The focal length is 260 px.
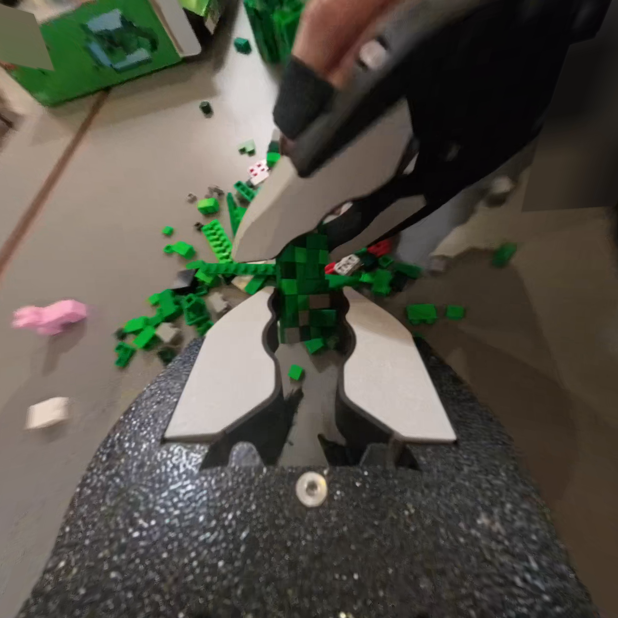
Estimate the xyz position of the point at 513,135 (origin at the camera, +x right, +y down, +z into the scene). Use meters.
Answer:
(0.088, -0.074, 0.111)

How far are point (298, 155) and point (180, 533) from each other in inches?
4.06

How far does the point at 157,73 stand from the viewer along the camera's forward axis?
373 mm

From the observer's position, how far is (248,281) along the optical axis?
19.8 centimetres

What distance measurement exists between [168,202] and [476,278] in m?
0.279

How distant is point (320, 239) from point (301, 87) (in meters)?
0.064

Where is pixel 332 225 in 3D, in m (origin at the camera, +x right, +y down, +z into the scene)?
(0.013, -0.047, 0.145)

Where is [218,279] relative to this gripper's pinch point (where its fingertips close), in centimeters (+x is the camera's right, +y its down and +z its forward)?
(-7.3, -1.4, 6.2)

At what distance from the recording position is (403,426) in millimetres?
65

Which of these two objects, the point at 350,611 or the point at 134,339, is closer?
the point at 350,611

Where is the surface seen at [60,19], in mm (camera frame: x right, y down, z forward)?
(-311, -363, 326)

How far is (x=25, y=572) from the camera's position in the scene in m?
0.156

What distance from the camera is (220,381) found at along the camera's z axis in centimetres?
7.6

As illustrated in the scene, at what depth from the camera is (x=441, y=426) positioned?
6.5 centimetres

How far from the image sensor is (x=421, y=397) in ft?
0.236

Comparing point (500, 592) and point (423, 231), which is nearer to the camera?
point (500, 592)

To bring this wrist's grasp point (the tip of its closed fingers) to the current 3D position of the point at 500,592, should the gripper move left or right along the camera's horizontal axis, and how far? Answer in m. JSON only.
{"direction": "right", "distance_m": 0.028}

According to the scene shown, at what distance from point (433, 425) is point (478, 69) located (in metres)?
0.104

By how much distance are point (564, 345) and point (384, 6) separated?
0.171m

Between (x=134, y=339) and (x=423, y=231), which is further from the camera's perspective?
(x=134, y=339)

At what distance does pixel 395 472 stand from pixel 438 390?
31mm

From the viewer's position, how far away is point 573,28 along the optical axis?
0.252 ft

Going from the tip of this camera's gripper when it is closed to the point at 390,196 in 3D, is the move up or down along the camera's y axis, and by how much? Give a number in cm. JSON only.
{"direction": "up", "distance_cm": 4.5}

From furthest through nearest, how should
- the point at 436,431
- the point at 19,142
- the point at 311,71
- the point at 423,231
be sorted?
1. the point at 19,142
2. the point at 423,231
3. the point at 311,71
4. the point at 436,431

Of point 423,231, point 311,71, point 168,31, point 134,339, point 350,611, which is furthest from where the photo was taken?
point 168,31

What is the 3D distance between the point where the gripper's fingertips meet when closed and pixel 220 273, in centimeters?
8.7

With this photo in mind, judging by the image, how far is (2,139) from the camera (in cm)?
216.7
